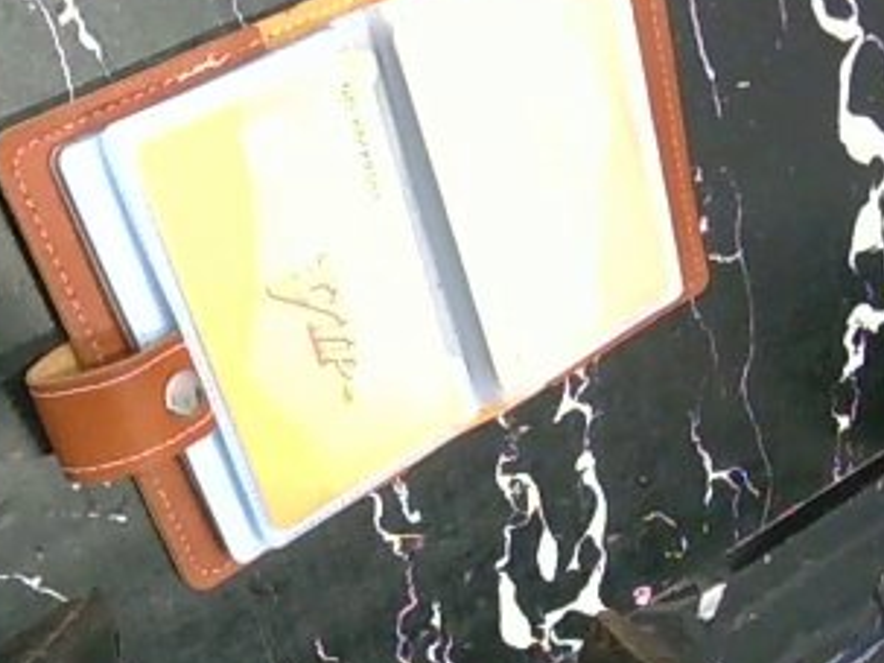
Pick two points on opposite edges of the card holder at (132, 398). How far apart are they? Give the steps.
True size ≈ 9.7 cm
Opposite edges: (284, 13), (460, 430)
Size in the image = √((460 - 284)² + (430 - 13)²) = 453 px
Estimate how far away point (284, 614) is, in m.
0.269
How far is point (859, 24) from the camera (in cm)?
30.7
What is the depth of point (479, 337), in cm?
25.9
